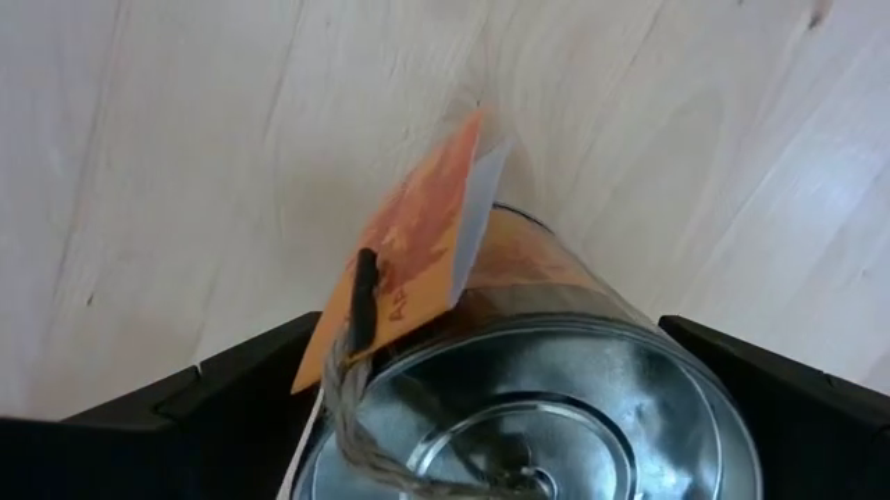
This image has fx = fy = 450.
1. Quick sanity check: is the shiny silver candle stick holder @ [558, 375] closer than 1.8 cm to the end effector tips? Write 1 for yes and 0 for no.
0
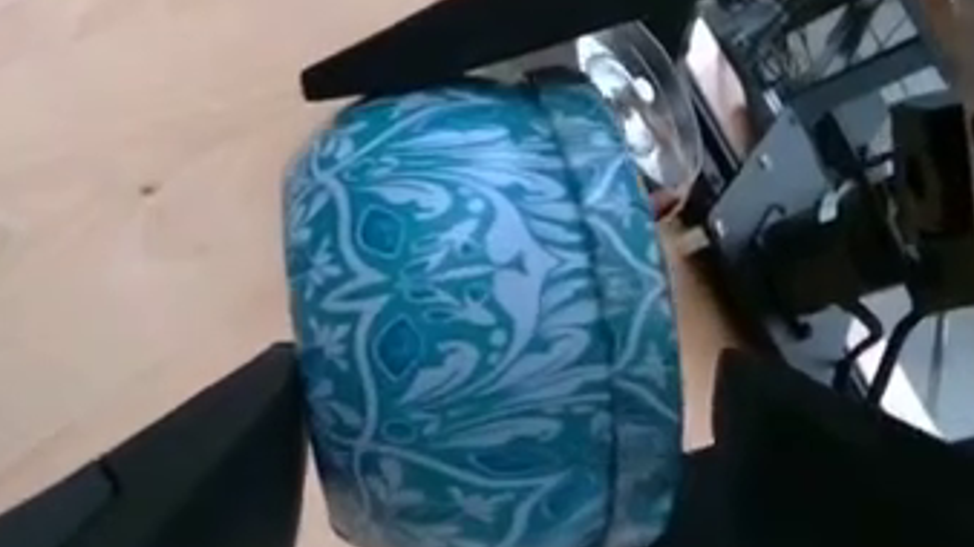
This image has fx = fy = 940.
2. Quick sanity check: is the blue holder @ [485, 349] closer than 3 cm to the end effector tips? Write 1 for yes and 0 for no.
1
